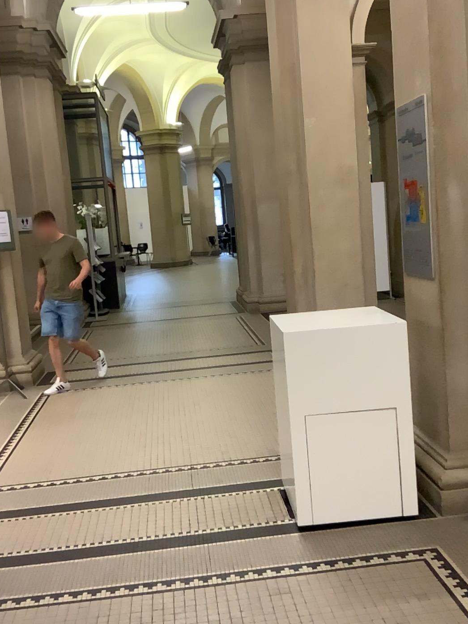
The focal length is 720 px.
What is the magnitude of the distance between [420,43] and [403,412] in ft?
6.08

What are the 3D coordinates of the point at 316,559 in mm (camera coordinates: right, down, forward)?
(367, 1105, 3225)

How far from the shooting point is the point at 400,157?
3.95 m

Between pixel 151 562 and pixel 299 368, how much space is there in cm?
112

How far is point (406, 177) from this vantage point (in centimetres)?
392

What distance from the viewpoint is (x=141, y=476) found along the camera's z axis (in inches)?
175

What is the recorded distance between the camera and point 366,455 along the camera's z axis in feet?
11.6

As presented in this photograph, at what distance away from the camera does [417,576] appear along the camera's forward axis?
9.88 feet

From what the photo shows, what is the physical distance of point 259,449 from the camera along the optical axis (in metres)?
4.79

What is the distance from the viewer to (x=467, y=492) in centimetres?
357

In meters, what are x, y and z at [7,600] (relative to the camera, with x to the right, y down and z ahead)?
(-0.97, 1.23, 3.08)

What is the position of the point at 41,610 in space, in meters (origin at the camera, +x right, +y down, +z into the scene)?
(-0.79, 1.23, 2.97)

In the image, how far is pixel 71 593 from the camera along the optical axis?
3.09 m

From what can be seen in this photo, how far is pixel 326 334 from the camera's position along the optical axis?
11.3 feet

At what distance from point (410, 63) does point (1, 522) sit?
327 cm
